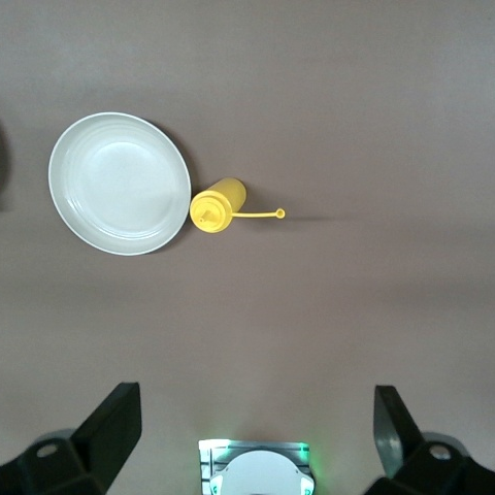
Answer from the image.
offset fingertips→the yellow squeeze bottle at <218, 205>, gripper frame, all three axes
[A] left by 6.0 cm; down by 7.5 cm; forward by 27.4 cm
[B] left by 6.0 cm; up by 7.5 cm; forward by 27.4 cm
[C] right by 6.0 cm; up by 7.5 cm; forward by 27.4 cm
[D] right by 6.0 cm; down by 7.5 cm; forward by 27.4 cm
[B]

